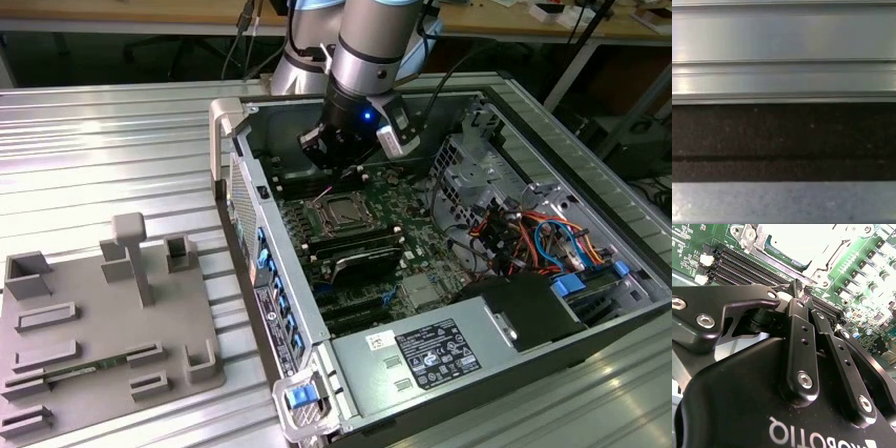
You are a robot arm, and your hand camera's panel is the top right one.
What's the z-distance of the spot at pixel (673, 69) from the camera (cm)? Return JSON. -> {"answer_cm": 23.3}
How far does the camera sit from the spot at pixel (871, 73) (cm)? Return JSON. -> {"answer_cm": 24.1}
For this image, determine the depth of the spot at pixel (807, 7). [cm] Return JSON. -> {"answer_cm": 23.9}
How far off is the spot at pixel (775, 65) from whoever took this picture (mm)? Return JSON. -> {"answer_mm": 237}
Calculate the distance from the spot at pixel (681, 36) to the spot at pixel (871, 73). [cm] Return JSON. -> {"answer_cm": 13.4}
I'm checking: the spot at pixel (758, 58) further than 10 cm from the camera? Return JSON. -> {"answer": true}
